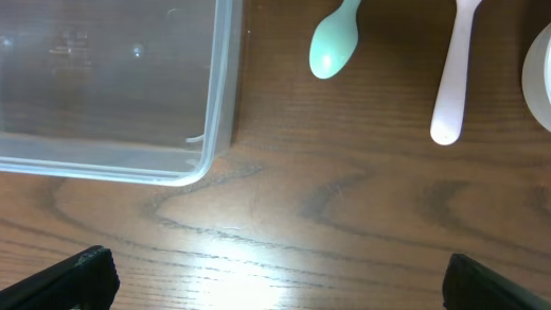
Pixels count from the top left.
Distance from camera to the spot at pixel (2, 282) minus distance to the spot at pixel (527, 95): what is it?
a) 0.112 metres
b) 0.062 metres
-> b
